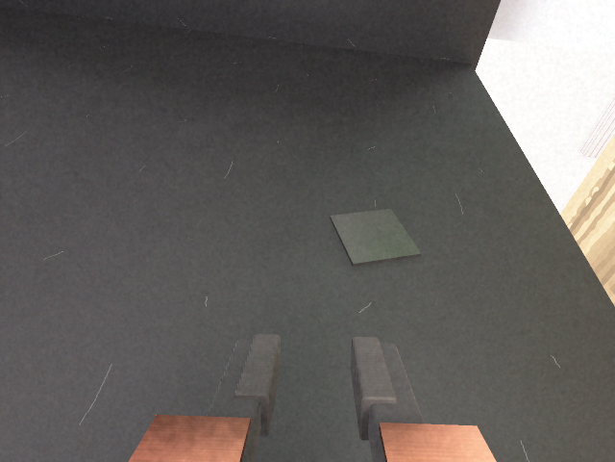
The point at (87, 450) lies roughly 13.3 cm from the fingertips.
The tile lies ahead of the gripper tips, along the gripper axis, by 17.6 cm.
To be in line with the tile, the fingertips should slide 4.5 cm right.
